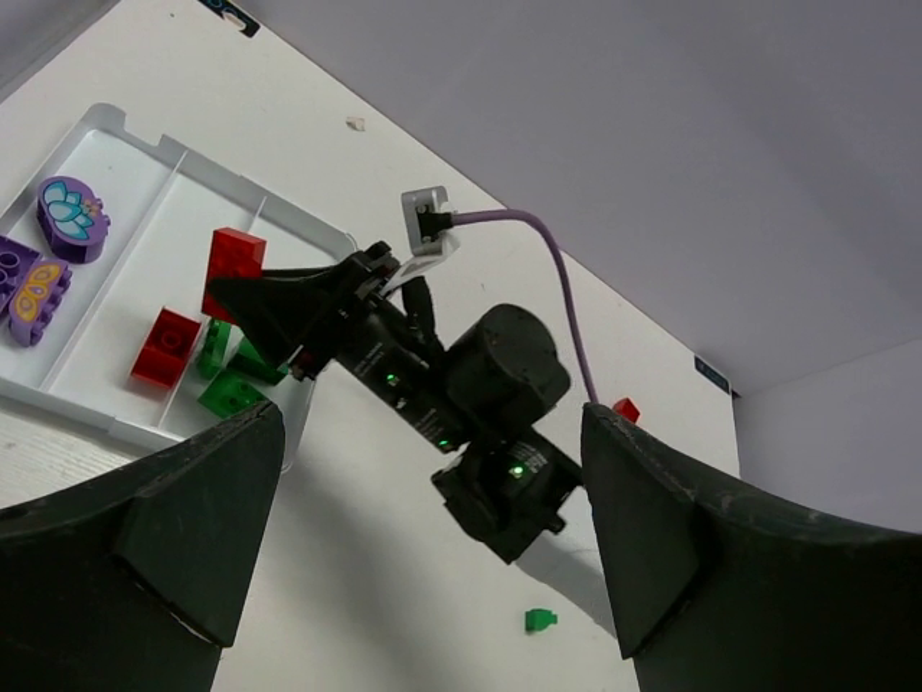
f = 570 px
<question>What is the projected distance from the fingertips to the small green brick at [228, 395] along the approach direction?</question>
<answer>Approximately 189 millimeters.</answer>
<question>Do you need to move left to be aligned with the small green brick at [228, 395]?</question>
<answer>Yes.</answer>
